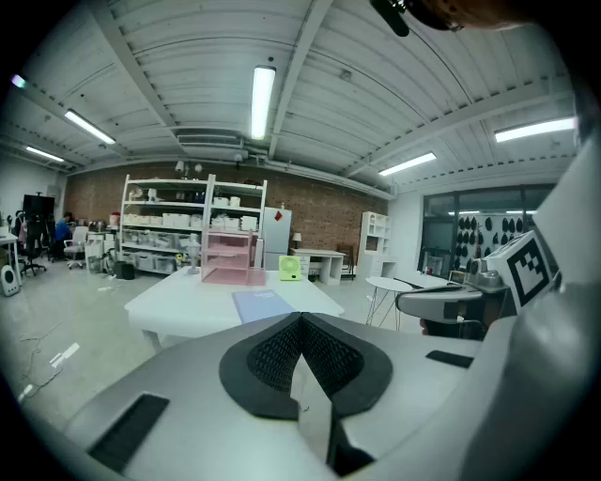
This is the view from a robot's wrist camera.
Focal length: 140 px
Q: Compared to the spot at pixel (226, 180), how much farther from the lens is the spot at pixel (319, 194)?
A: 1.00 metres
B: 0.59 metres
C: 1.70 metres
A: B
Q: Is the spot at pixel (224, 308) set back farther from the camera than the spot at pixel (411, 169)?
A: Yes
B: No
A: B
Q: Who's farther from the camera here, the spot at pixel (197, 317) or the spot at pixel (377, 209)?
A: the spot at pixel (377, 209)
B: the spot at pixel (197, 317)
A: A
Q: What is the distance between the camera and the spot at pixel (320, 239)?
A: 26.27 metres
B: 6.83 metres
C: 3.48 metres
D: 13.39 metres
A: C
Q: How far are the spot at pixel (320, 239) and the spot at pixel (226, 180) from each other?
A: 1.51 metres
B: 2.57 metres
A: B
